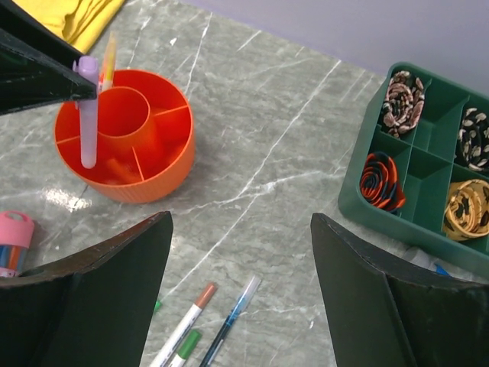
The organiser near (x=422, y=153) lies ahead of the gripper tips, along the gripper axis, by 8 in.
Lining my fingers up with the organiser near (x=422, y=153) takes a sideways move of 9 in right.
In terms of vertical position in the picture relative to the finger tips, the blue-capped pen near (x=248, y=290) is further down.
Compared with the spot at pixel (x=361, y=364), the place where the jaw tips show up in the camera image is higher.
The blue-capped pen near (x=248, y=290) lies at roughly 15 in from the camera.
